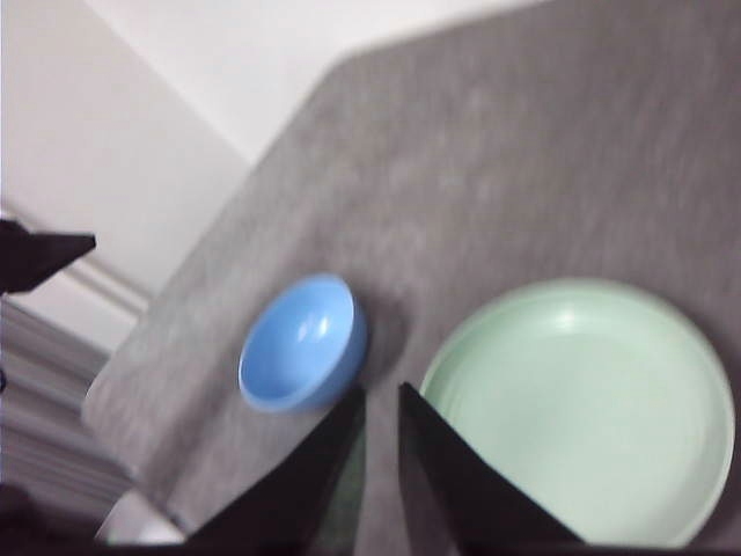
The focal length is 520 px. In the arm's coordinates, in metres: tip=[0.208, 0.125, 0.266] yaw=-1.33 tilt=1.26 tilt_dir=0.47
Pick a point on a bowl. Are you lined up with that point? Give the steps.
Bowl: pixel (303, 343)
Spot straight below the gripper: below the picture
Offset right in the picture ~ -0.245 m
Offset up in the picture ~ 0.273 m
Picture right, in the arm's axes = (cos(yaw), sin(yaw)) = (cos(-1.33), sin(-1.33)) = (0.238, -0.971)
Picture up, in the arm's axes = (-sin(yaw), cos(yaw)) = (0.971, 0.238)
Move = offset right * picture right + offset up * picture up = -0.245 * (0.238, -0.971) + 0.273 * (0.971, 0.238) = (0.207, 0.303) m
Goal = tip + move = (0.208, 0.125) + (0.207, 0.303) = (0.415, 0.428) m
Length of the move = sqrt(0.207**2 + 0.303**2) = 0.367 m
Lined up (within 0.02 m)? 0.367 >= 0.02, so no
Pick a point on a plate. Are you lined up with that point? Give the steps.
Plate: pixel (580, 411)
Spot straight below the gripper: below the picture
Offset right in the picture ~ -0.005 m
Offset up in the picture ~ 0.120 m
Picture right, in the arm's axes = (cos(yaw), sin(yaw)) = (cos(-1.33), sin(-1.33)) = (0.238, -0.971)
Picture up, in the arm's axes = (-sin(yaw), cos(yaw)) = (0.971, 0.238)
Move = offset right * picture right + offset up * picture up = -0.005 * (0.238, -0.971) + 0.120 * (0.971, 0.238) = (0.115, 0.033) m
Goal = tip + move = (0.208, 0.125) + (0.115, 0.033) = (0.323, 0.158) m
Length of the move = sqrt(0.115**2 + 0.033**2) = 0.120 m
Lined up (within 0.02 m)? 0.120 >= 0.02, so no
